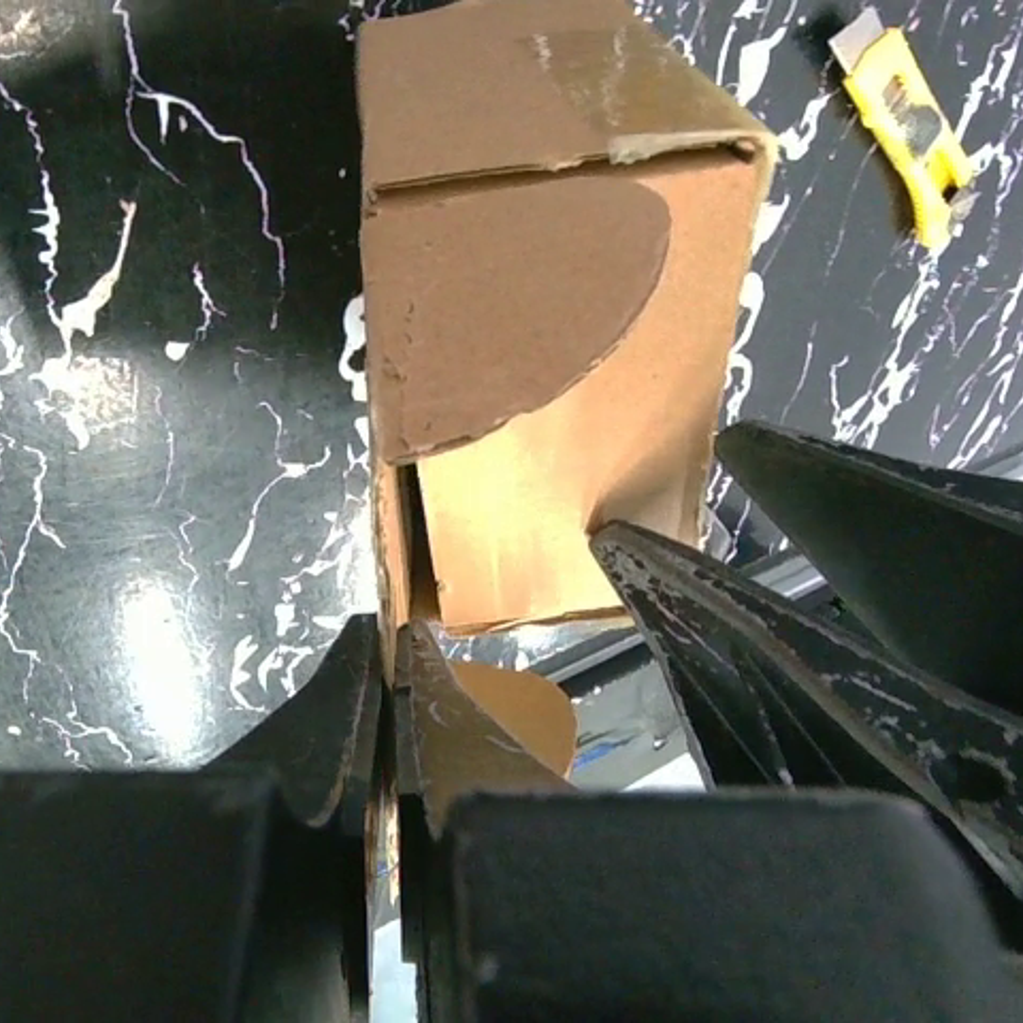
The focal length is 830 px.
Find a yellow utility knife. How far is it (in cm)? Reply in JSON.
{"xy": [898, 107], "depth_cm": 30.5}
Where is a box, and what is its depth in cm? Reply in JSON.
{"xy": [561, 182], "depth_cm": 12.4}
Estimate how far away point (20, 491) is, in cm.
21.8
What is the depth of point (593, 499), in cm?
17.1
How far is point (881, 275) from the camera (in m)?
0.379
